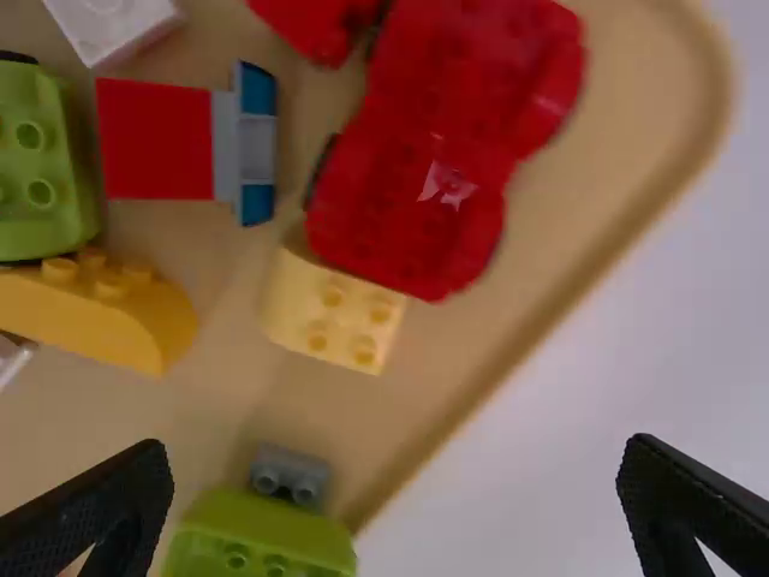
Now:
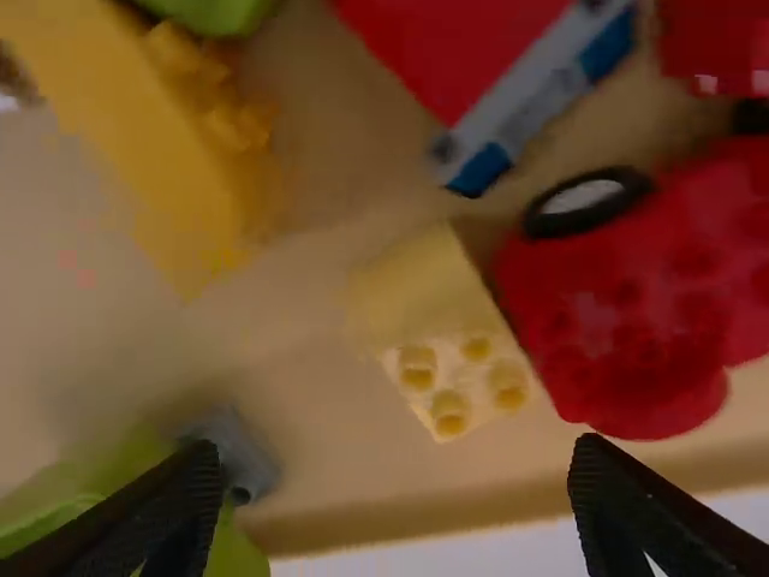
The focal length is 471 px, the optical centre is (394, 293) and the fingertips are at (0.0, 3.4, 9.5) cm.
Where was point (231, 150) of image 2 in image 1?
[121, 298]
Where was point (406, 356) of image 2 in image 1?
[305, 336]
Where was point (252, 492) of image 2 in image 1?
[312, 489]
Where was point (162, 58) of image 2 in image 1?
[55, 278]
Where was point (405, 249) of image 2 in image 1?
[269, 277]
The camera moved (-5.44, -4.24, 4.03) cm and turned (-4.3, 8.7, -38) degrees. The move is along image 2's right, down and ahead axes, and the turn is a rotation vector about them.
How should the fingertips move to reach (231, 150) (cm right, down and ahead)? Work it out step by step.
In image 1: (121, 298)
Lens distortion: small
Without the rotation = (121, 298) rotated by (4.3, -8.7, 38) degrees = (91, 49)
Disparity in x = 91 - 231 = -140 px
Pixels from centre = 91 - 394 = -303 px
Depth = (focal length × move right - pixels from centre × move ahead) / disparity = (471 × (-5.44) - (-303) × 4.03) / (-140) = (-2562.24 - (-1221.09)) / (-140) = -1341.15 / (-140) = 9.6 cm
Right of the camera = (x - centre x) × depth / focal length = (231 - 394) × 9.6 / 471 = -3.3 cm
Down from the camera = (y - centre y) × depth / focal length = (150 - 293) × 9.6 / 471 = -2.9 cm
From the fingertips = (right, down, depth) - fingertips = (-3.3, -2.9, 9.6) - (0.0, 3.4, 9.5) = (-3.3, -6.3, 0.1) cm
Is that point where the fingertips would close? no
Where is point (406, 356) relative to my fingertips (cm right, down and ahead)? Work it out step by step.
In image 1: (305, 336)
Lens distortion: small
Without the rotation = (305, 336) rotated by (4.3, -8.7, 38) degrees = (237, 214)
Disparity in x = 237 - 406 = -169 px
Pixels from centre = 237 - 394 = -157 px
Depth = (focal length × move right - pixels from centre × move ahead) / disparity = (471 × (-5.44) - (-157) × 4.03) / (-169) = (-2562.24 - (-632.71)) / (-169) = -1929.53 / (-169) = 11.4 cm
Right of the camera = (x - centre x) × depth / focal length = (406 - 394) × 11.4 / 471 = 0.3 cm
Down from the camera = (y - centre y) × depth / focal length = (356 - 293) × 11.4 / 471 = 1.5 cm
From the fingertips = (right, down, depth) - fingertips = (0.3, 1.5, 11.4) - (0.0, 3.4, 9.5) = (0.3, -1.9, 1.9) cm
Is that point where the fingertips would close? no
